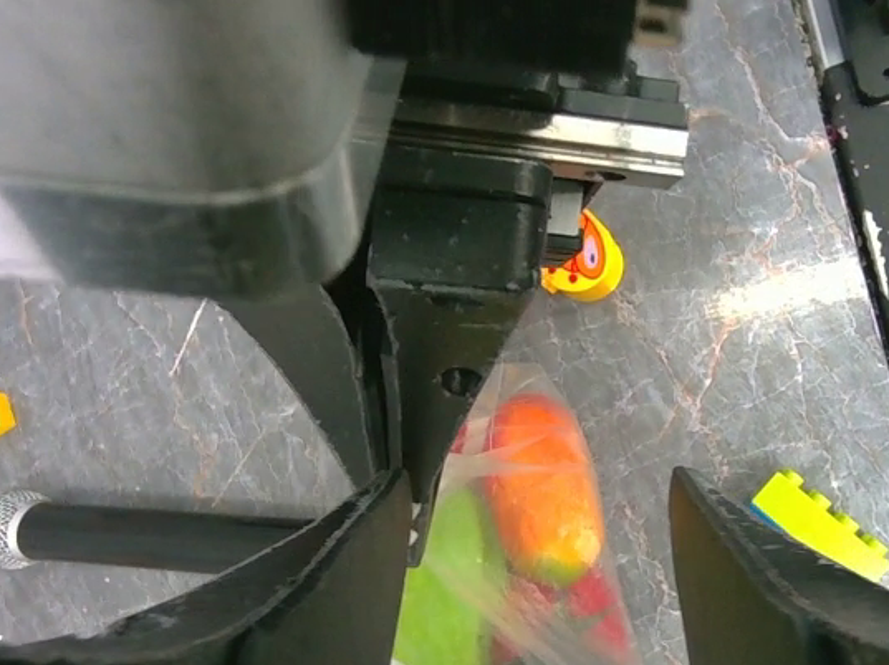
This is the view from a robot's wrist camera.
distance from fingertips to the black microphone ... 416 mm
